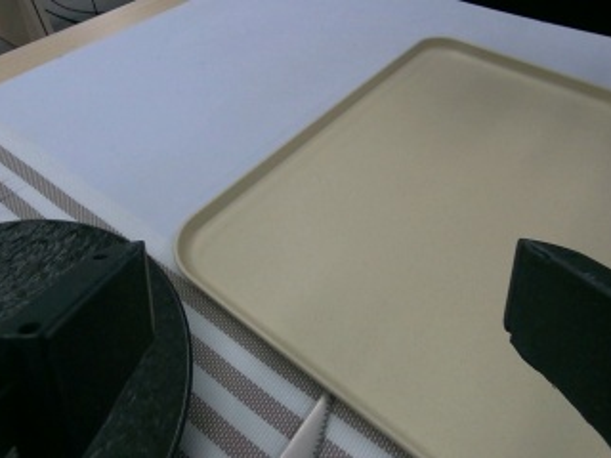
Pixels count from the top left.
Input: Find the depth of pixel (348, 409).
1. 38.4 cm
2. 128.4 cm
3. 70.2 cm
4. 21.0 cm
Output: 4
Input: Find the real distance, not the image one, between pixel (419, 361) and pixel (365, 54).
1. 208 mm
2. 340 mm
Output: 2
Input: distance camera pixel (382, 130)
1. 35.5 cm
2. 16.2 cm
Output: 1
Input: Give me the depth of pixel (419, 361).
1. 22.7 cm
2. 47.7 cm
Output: 1
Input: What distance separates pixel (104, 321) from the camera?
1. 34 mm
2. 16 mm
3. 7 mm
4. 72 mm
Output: 4
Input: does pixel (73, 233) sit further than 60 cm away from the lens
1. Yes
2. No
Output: 2
